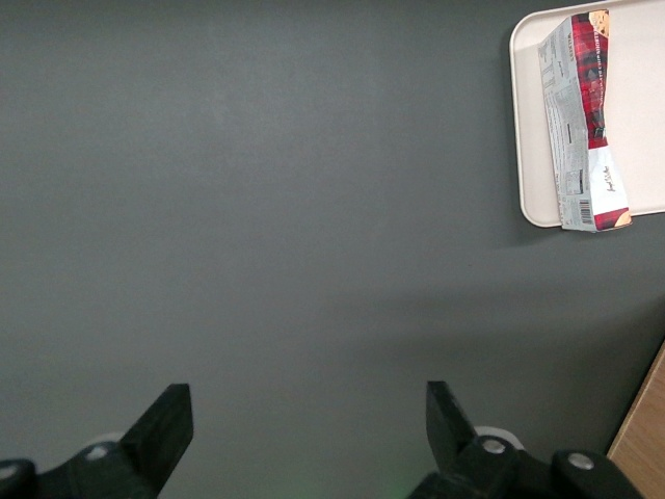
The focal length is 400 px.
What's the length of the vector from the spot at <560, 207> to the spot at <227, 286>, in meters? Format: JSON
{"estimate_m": 0.46}
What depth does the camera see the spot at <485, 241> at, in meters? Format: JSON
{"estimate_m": 0.55}
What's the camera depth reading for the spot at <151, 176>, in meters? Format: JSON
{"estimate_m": 0.55}
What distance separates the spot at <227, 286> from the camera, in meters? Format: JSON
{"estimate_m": 0.57}
